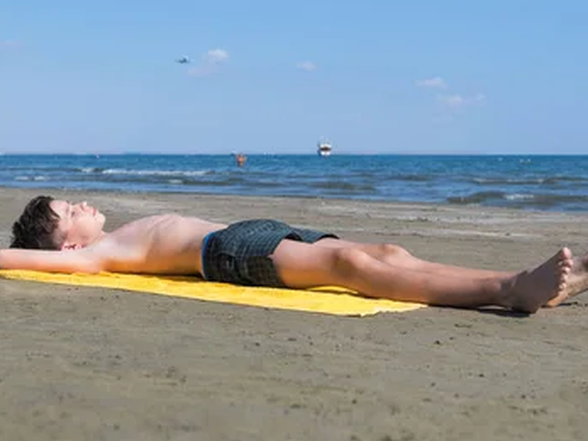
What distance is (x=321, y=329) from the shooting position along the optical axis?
4545 millimetres

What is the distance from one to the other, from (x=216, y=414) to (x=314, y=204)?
51.8 feet

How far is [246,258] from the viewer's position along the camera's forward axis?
5.70 metres

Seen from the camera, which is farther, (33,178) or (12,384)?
(33,178)

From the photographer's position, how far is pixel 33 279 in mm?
5951

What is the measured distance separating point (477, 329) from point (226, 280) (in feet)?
5.66

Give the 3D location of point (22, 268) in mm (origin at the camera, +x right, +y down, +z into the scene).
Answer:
(-1752, 313, 6088)

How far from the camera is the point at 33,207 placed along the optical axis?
6024 millimetres

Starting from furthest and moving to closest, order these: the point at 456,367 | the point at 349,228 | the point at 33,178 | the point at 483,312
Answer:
1. the point at 33,178
2. the point at 349,228
3. the point at 483,312
4. the point at 456,367

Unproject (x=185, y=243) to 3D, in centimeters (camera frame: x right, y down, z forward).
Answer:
(-68, 14, 597)

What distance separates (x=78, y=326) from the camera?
4.42m

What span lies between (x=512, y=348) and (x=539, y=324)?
0.77 meters

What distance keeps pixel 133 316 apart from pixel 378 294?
149 centimetres

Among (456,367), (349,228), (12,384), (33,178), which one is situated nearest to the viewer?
(12,384)

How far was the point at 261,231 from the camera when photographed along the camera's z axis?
5.77 m

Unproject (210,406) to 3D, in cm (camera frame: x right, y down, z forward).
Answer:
(-26, 58, 300)

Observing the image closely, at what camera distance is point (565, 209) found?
18.2 meters

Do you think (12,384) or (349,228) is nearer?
(12,384)

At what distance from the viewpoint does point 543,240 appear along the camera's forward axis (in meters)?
11.1

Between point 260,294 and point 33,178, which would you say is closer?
point 260,294

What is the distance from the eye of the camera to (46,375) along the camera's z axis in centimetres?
335

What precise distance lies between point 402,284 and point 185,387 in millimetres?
2398

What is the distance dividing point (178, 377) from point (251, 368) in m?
0.32
